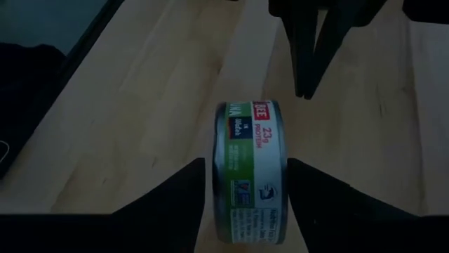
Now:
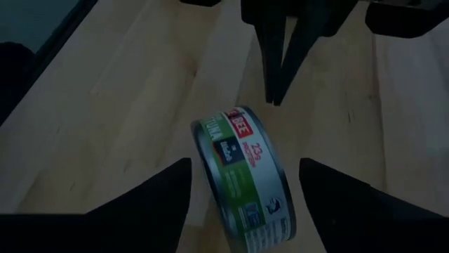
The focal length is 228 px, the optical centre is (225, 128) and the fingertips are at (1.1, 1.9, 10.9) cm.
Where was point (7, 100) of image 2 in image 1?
[42, 100]
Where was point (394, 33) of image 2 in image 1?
[435, 19]
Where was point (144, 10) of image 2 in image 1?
[168, 9]
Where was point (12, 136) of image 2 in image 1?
[47, 135]
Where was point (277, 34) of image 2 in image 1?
[307, 24]
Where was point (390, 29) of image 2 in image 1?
[432, 14]
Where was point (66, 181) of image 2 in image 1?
[97, 177]
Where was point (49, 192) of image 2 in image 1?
[82, 188]
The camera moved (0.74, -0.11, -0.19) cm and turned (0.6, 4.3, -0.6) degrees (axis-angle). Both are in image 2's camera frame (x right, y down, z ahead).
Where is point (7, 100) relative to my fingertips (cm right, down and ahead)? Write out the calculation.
Same point in image 1: (42, 100)
Lens distortion: small
Without the rotation = (42, 100) rotated by (-0.6, -4.3, 0.6) degrees = (13, 98)
Disparity in x = 13 - 7 = 6 px, too small to triangulate
Depth ≈ 20.9 cm
Right of the camera ≈ -20.3 cm
Down from the camera ≈ -2.6 cm
Offset = (right, down, depth) - fingertips = (-20.3, -2.6, 20.9) - (1.1, 1.9, 10.9) = (-21.4, -4.5, 10.0) cm
Would closing now pinch that exact spot? no
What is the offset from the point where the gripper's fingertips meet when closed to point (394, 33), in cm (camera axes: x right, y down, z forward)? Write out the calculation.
Same point in image 1: (435, 19)
Lens distortion: small
Without the rotation = (435, 19) rotated by (-0.6, -4.3, 0.6) degrees = (406, 31)
Disparity in x = 406 - 394 = 12 px
Pixels from centre = 406 - 225 = 181 px
Depth = (focal length · move right - pixels from centre · move ahead) / disparity = (228 · 0.74 - 181 · (-0.19)) / 12 = (168.72 - (-34.39)) / 12 = 203.11 / 12 = 16.9 cm
Right of the camera ≈ 12.7 cm
Down from the camera ≈ -7.1 cm
Offset = (right, down, depth) - fingertips = (12.7, -7.1, 16.9) - (1.1, 1.9, 10.9) = (11.6, -9.0, 6.0) cm
Would closing now pinch that exact spot? no
